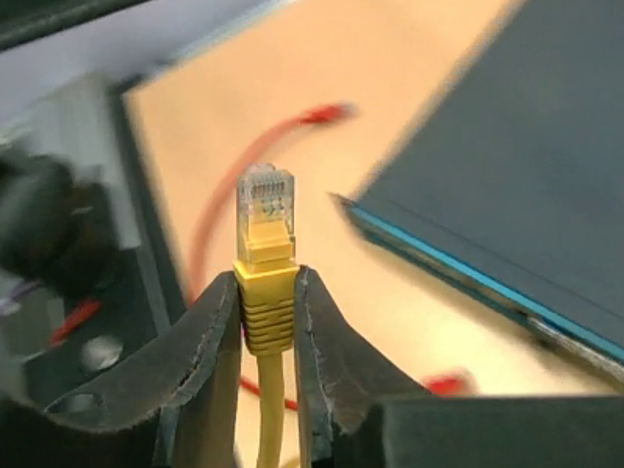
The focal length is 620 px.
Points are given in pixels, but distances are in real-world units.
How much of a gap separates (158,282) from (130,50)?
33.0 centimetres

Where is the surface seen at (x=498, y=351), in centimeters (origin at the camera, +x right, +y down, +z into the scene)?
(11.9, 7.5, 40.5)

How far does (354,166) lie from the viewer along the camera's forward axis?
52.0 cm

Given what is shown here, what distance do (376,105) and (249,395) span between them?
272 millimetres

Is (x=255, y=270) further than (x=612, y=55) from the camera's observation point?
No

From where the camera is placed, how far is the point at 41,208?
0.439m

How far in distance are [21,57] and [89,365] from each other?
380 mm

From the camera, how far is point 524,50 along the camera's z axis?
46.7cm

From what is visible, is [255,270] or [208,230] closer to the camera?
[255,270]

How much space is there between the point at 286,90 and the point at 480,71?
0.199 meters

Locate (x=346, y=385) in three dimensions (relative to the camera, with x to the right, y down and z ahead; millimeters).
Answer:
(4, 19, 81)

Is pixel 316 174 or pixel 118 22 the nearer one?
pixel 316 174

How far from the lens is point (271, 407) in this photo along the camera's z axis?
149mm

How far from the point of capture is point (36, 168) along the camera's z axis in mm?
444

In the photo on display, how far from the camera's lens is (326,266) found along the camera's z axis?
47.8 centimetres

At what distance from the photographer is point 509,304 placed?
38.7 cm

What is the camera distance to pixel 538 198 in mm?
402

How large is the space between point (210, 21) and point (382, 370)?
69.2 centimetres

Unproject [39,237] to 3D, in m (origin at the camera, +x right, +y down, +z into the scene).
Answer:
(-0.197, 0.002, 0.440)

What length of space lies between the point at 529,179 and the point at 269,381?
31.7cm

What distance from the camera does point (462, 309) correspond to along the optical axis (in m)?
0.426

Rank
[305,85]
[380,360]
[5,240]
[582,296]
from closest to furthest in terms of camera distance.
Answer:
[380,360], [582,296], [5,240], [305,85]

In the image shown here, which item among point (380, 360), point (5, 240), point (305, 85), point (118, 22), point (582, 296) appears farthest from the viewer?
point (118, 22)
